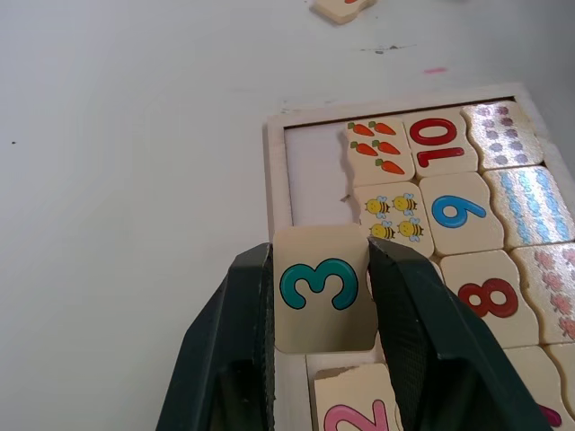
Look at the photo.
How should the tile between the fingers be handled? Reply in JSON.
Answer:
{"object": "tile with teal number", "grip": "hold by opposite edges", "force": "light but firm", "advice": "line it up with an empty space before lowering it"}
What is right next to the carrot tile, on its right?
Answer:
The tile with a red number
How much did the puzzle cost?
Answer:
Can't tell from the photo
Give me the direct distance from the tile at (323,297) to the puzzle board at (276,157). Use centimeters.
Answer:
9.3
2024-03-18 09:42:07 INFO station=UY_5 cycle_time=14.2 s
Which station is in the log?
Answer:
The log gives the station as UY_5.
What's the as-the-crow-flies distance from pixel (562,154) to pixel (322,373)? Use centimeters.
Answer:
14.3
